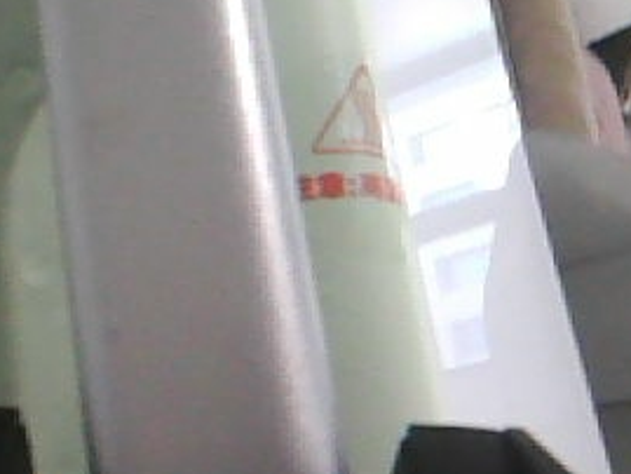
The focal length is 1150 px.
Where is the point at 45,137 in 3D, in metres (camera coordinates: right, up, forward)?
(-0.047, 0.017, 0.197)

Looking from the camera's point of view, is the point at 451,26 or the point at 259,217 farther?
the point at 451,26

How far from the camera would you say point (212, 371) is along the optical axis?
101 mm

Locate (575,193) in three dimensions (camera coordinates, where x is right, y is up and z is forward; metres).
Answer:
(0.231, 0.039, 1.054)

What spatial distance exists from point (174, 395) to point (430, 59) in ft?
2.612

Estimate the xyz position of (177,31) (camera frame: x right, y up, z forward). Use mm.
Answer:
(-13, 19, 107)

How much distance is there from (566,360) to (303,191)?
0.827 meters

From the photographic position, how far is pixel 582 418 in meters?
0.940

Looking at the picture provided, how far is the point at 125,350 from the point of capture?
0.101 m

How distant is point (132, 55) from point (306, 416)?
0.037 m

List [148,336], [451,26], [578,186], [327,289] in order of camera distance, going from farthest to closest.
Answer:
[578,186] → [451,26] → [327,289] → [148,336]

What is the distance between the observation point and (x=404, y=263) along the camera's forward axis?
157mm

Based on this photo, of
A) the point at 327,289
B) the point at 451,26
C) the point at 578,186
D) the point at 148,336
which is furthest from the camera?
the point at 578,186

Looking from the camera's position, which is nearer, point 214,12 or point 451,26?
point 214,12

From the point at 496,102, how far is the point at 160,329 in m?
0.906

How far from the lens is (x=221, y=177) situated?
0.342ft

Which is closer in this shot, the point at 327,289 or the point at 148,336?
the point at 148,336

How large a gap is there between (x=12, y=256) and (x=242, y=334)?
10.3cm

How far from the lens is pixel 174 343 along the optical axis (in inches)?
3.99

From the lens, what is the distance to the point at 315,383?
10.3 centimetres

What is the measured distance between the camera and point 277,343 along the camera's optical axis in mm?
102

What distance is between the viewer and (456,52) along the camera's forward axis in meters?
0.935
